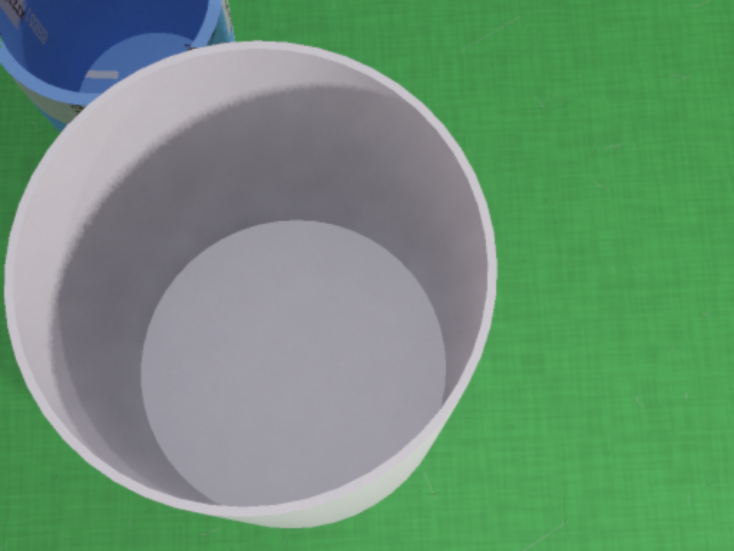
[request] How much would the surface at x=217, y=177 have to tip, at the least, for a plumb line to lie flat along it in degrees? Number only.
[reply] 1
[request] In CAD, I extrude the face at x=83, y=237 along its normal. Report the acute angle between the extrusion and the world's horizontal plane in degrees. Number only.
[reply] 1
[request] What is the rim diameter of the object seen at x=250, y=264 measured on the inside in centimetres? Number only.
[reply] 9.7
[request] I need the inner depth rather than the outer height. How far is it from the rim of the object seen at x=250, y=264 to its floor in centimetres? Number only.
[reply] 11.3
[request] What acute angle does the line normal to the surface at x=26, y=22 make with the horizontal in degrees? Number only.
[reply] 2
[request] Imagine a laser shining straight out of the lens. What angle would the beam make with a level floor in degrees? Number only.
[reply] 75
